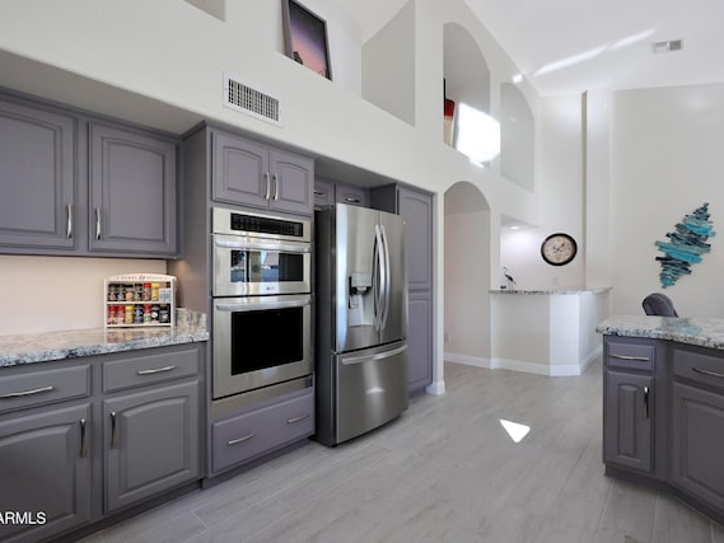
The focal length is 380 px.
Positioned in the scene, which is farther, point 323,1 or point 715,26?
point 715,26

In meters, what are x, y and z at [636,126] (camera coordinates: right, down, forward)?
(4.30, -2.27, 5.92)

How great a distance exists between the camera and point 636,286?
5913mm

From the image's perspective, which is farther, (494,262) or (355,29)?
(494,262)

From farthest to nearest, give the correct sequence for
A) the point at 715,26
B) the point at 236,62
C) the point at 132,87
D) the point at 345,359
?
the point at 715,26, the point at 345,359, the point at 236,62, the point at 132,87

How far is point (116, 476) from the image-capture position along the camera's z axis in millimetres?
1779

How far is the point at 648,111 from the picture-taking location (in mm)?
5847

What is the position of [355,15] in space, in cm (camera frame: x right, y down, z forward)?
(-6, -237, 351)

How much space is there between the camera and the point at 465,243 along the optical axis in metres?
5.07

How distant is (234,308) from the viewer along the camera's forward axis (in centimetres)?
221

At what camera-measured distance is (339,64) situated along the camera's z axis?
3322 millimetres

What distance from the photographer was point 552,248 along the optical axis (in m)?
6.39

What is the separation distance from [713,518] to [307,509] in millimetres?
1988

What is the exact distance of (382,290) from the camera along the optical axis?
2918 millimetres

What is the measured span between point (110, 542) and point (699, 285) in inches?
286

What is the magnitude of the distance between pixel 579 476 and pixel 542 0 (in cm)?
455

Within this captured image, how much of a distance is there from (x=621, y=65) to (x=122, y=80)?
6244 mm

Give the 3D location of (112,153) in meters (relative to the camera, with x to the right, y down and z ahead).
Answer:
(-1.38, -0.65, 2.08)

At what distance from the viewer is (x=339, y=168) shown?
3021 millimetres

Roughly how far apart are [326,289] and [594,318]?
4.57 m

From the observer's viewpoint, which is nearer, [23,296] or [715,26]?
[23,296]

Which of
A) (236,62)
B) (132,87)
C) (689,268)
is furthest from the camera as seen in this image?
(689,268)

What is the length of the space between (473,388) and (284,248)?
2.73 metres
